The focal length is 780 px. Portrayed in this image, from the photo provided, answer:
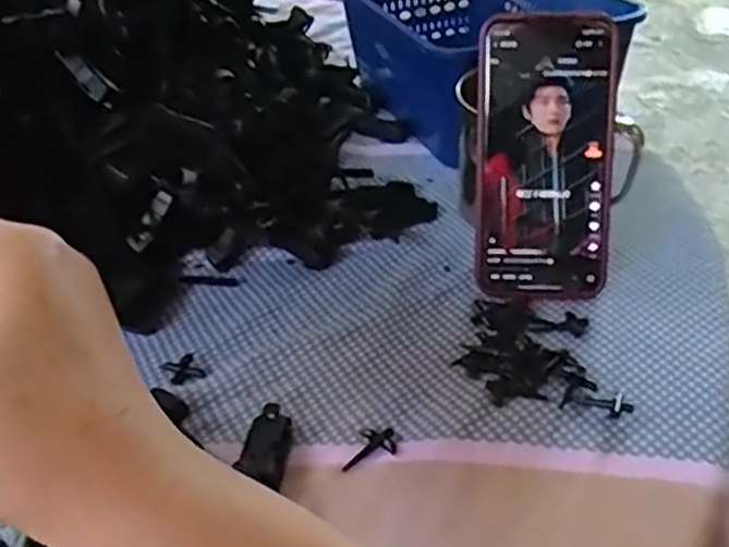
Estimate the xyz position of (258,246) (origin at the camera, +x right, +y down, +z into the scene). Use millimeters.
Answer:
(-69, -17, 516)

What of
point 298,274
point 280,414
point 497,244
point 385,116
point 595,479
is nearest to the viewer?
point 595,479

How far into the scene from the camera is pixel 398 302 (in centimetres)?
47.1

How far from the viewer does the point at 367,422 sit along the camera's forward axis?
1.287 ft

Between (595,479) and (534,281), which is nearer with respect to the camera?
(595,479)

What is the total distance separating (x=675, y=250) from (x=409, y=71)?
274 mm

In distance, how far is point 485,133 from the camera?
0.455m

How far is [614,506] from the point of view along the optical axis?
13.44 inches

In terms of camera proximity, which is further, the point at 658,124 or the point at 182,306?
the point at 658,124

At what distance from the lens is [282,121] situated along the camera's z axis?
1.865ft

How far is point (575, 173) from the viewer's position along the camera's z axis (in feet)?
1.476

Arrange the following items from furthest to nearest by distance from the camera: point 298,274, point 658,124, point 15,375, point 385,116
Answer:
1. point 658,124
2. point 385,116
3. point 298,274
4. point 15,375

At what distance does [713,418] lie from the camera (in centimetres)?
38.3

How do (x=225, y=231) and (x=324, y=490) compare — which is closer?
(x=324, y=490)

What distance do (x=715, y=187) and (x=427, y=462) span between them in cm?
203.7

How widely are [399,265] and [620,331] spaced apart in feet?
0.467

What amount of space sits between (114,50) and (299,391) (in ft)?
0.892

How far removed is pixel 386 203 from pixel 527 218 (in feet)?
0.399

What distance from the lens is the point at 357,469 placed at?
0.365 meters

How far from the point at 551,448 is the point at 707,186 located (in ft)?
6.566

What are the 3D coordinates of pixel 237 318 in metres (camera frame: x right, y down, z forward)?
(-0.075, 0.027, 0.467)

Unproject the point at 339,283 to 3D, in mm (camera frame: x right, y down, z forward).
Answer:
(-16, 6, 490)

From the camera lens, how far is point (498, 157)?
45.0 cm
